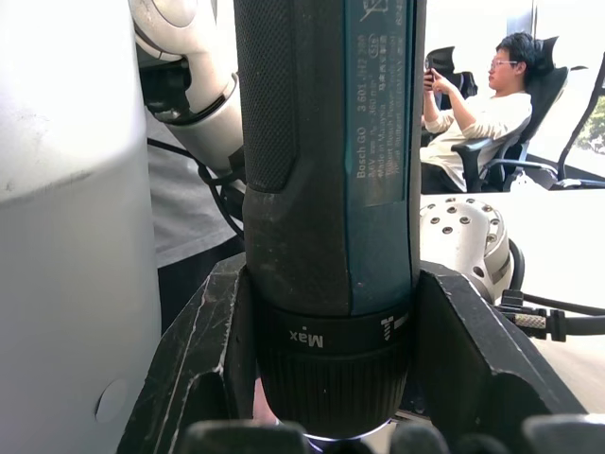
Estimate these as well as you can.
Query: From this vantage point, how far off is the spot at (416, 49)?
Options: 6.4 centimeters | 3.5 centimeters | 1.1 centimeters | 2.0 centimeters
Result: 6.4 centimeters
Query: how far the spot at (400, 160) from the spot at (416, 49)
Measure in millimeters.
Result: 19 millimeters
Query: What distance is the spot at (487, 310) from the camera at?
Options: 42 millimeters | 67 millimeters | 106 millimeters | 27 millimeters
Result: 67 millimeters
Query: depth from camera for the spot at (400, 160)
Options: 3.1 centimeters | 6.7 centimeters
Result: 6.7 centimeters
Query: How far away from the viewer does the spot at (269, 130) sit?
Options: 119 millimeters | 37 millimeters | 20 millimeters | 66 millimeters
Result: 66 millimeters
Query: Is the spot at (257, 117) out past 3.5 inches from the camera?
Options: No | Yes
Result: No
